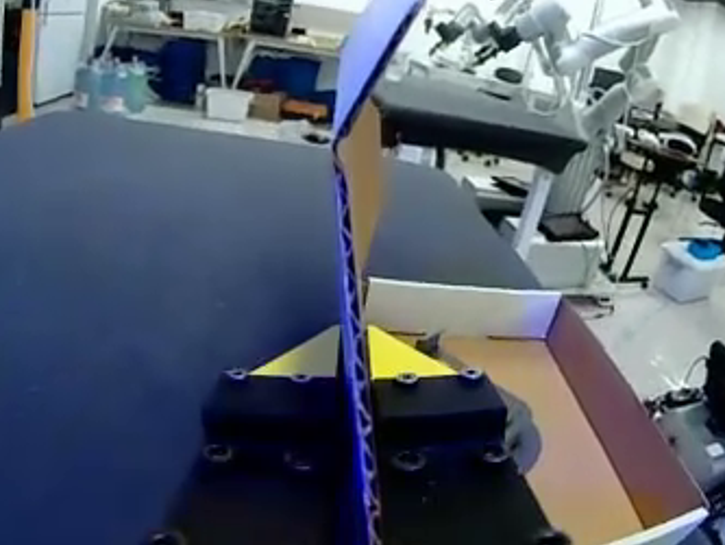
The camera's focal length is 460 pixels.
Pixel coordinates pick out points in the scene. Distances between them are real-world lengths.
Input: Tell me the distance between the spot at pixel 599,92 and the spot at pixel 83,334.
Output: around 216cm
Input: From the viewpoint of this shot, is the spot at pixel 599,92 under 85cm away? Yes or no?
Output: no
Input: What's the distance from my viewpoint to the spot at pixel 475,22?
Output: around 189cm
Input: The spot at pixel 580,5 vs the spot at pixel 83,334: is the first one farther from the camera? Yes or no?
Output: yes
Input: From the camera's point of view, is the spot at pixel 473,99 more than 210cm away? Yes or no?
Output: no
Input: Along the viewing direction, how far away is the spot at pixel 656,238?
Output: around 295cm
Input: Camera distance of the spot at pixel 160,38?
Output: around 371cm
